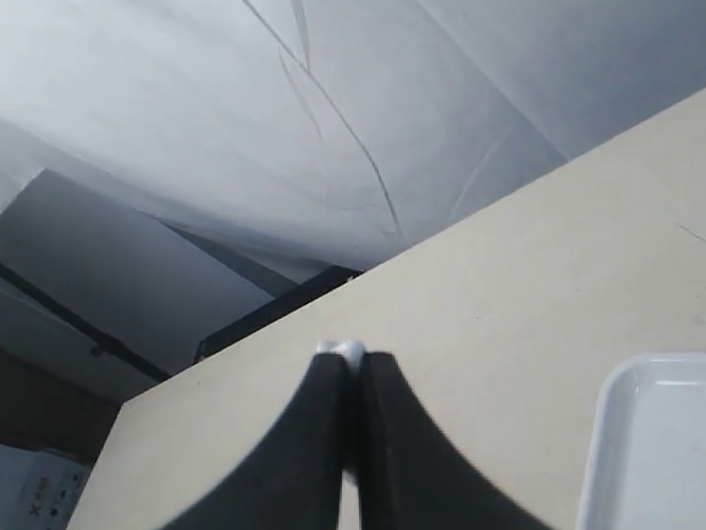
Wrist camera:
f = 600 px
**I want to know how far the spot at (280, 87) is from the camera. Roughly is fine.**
721 mm

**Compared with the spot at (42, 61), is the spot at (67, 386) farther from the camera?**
Yes

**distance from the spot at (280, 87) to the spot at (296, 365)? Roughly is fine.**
337 mm

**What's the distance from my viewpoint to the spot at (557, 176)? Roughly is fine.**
568 mm

